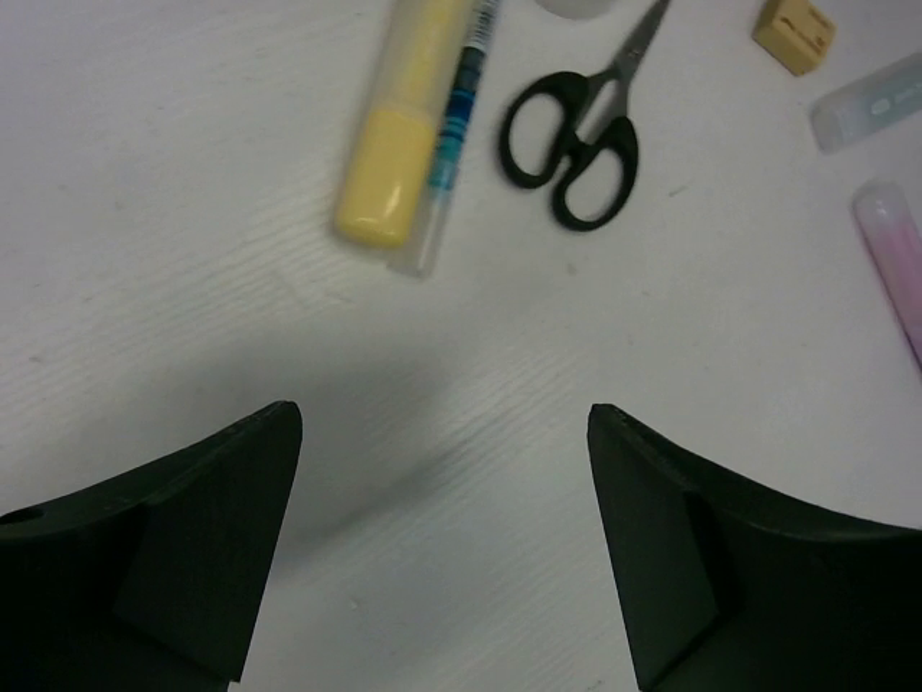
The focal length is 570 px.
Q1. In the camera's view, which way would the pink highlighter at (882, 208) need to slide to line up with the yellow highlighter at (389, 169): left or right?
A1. left

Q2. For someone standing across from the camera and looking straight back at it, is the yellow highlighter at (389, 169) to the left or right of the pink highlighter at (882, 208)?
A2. right

